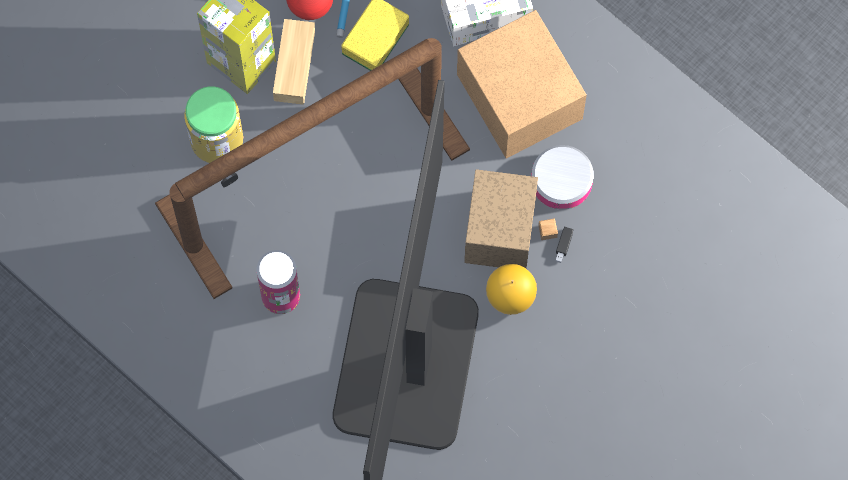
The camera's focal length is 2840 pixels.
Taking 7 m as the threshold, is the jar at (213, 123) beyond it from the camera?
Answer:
Nope.
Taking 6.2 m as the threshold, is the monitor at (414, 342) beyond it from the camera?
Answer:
Nope.
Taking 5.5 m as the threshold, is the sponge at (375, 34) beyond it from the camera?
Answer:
Nope.
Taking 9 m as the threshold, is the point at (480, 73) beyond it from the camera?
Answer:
Nope.
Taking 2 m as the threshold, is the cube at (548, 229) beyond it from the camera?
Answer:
Yep.
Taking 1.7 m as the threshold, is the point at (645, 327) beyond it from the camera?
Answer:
Yep.
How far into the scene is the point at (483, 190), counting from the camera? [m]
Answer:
3.82 m.
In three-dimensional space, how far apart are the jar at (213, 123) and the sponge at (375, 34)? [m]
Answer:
0.29 m.
